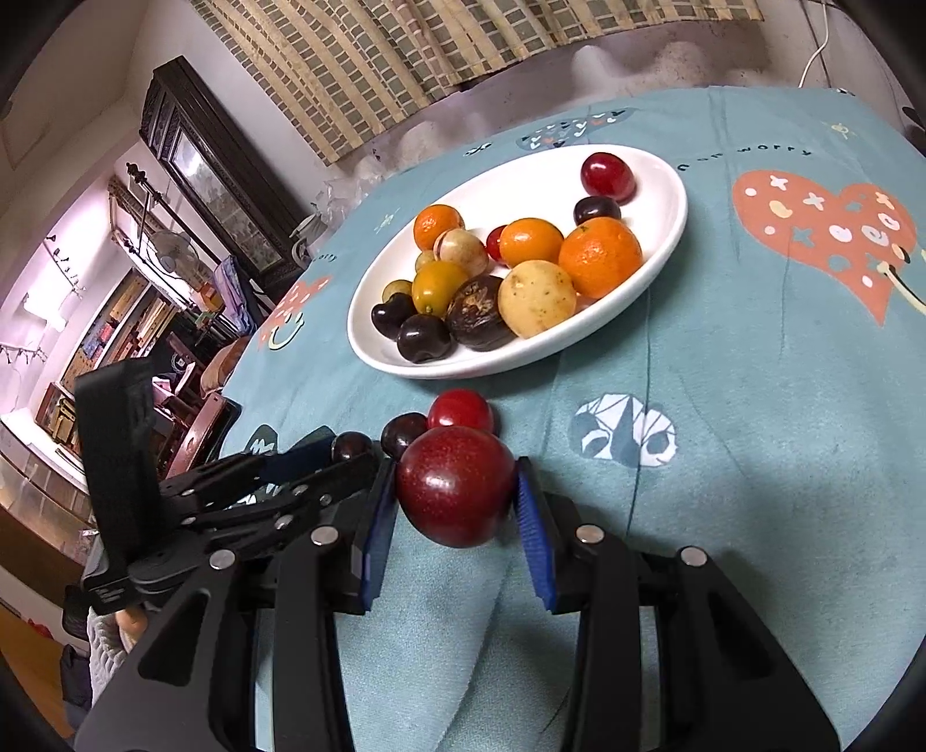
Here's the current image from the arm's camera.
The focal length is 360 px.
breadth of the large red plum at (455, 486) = 0.039 m
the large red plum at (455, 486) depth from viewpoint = 0.103 m
